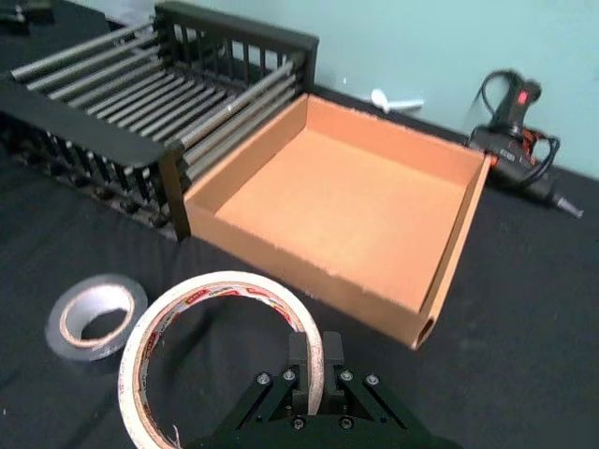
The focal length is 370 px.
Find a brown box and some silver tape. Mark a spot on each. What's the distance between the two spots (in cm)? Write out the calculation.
Brown box: at (350, 205), depth ≈ 34.1 cm
Silver tape: at (105, 294), depth ≈ 24.1 cm
Gap across the image ≈ 18.6 cm
Depth gap = 34.1 - 24.1 = 10.0 cm
Total distance = sqrt(gap across the image^2 + depth gap^2) = sqrt(18.6^2 + 10.0^2) = 21.1 cm
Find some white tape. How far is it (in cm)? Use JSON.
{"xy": [202, 287], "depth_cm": 18.5}
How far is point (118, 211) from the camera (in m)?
0.320
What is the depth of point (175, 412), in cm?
21.4
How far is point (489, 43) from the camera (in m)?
0.380
